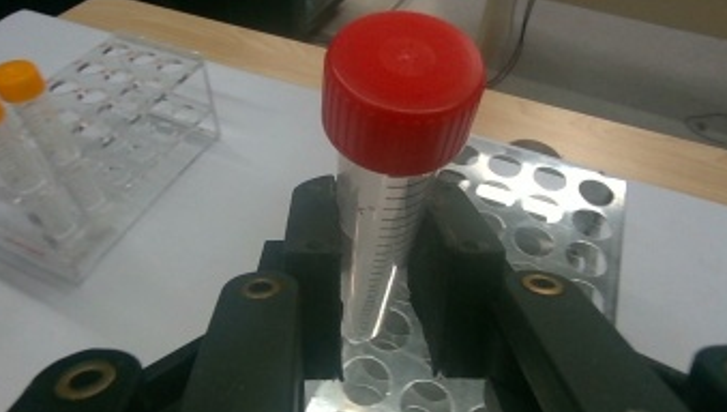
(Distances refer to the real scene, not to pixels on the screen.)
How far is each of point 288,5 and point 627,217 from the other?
55.48 inches

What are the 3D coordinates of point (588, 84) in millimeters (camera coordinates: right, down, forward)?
(792, -426, 1693)

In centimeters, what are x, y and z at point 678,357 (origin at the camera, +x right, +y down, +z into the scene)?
(17.7, 8.5, 26.6)

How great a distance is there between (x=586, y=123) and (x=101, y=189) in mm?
404

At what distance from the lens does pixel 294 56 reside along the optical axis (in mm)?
495

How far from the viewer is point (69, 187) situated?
0.251 m

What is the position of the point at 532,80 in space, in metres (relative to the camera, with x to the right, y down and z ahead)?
(0.599, -0.444, 1.696)

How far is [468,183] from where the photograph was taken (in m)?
0.246

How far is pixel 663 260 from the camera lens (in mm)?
312

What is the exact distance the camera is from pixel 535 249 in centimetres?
21.8

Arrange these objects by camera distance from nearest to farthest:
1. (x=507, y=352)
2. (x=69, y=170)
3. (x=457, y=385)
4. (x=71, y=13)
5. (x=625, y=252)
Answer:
(x=507, y=352)
(x=457, y=385)
(x=69, y=170)
(x=625, y=252)
(x=71, y=13)

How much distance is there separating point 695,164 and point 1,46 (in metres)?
0.656

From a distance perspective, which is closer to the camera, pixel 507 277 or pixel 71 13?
pixel 507 277

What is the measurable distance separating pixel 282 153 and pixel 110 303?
162 millimetres

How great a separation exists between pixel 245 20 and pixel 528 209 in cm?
149.1

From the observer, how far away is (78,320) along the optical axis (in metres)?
0.258

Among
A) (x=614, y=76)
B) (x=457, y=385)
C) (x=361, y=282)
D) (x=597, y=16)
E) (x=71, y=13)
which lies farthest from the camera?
(x=597, y=16)

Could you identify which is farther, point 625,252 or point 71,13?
point 71,13

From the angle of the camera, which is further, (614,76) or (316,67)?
(614,76)

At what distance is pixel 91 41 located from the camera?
1.514 ft

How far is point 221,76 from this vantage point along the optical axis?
1.407 ft

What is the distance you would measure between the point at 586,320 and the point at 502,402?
0.77 inches

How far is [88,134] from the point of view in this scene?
267mm
